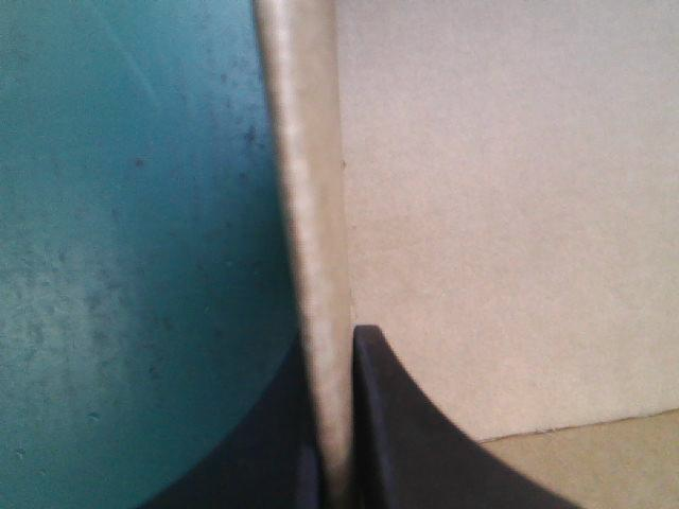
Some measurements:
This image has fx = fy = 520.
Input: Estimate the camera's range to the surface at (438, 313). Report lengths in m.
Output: Roughly 0.204 m.
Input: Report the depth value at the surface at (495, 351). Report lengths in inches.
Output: I'd estimate 8.2 in.
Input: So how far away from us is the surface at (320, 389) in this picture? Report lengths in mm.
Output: Approximately 88 mm.
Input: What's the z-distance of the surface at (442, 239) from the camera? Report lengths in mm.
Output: Depth: 201 mm.
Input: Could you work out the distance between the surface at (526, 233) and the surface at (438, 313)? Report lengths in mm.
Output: approx 46 mm
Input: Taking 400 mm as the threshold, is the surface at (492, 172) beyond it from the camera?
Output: No
